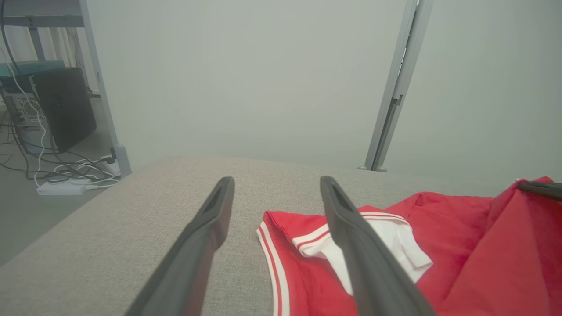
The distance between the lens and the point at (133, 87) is 29.4 in.
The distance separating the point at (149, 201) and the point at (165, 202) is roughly 1.1 in.
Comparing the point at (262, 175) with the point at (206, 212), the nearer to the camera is the point at (206, 212).
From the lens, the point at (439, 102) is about 27.4 in away.
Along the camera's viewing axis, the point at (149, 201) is 13.0 in out.
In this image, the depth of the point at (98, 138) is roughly 61.8 in.
